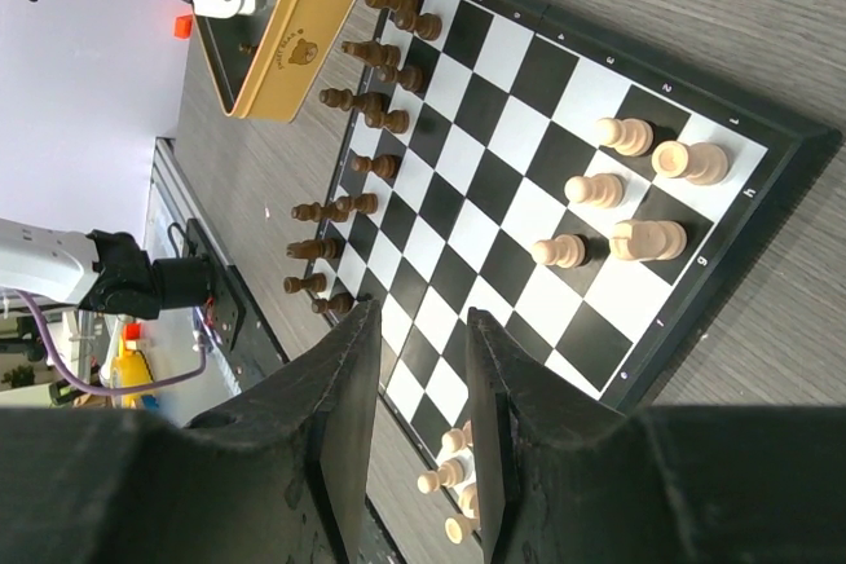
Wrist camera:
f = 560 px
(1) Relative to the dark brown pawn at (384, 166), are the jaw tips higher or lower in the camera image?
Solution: Lower
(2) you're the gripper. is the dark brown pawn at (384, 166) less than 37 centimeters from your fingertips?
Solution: Yes
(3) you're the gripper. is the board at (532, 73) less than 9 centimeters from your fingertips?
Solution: No
